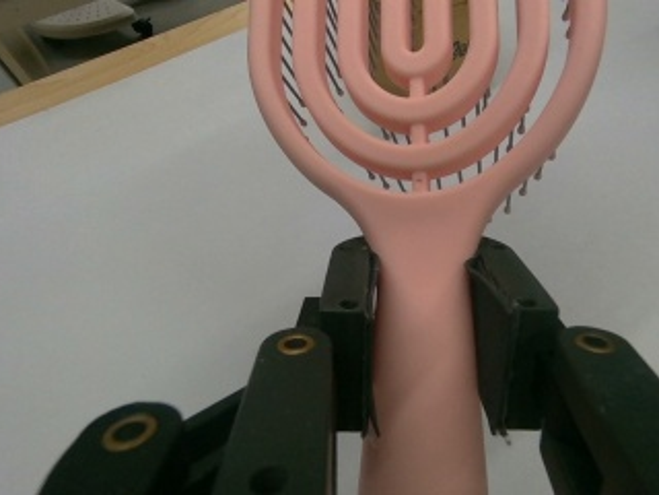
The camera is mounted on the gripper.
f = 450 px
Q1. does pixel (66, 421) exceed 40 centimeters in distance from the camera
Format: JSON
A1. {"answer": false}

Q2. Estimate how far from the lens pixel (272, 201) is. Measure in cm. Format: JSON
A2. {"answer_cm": 25.0}

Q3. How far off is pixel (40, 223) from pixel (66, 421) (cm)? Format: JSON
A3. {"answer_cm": 12.8}

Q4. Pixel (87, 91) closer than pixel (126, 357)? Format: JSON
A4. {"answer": false}

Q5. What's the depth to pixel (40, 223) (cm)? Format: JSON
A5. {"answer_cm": 26.9}

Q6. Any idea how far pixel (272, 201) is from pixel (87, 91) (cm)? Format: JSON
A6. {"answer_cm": 24.2}

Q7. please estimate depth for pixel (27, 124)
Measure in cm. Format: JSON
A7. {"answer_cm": 33.6}

